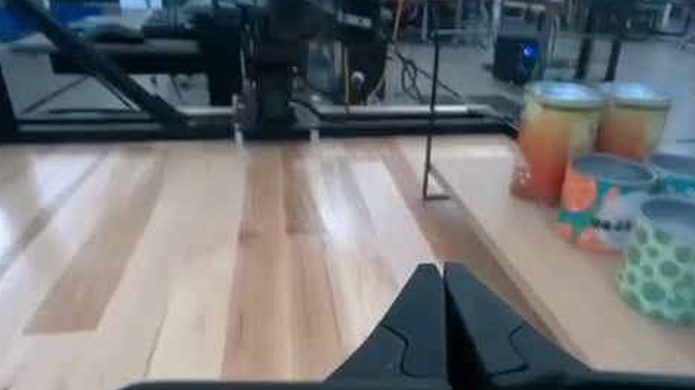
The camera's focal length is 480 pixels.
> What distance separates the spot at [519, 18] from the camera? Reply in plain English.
The camera is separated from the spot at [519, 18] by 178.3 inches.
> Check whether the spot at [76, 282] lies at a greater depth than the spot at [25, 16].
no
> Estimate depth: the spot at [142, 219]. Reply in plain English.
Relative to the camera, the spot at [142, 219] sits at a depth of 19.0 inches.
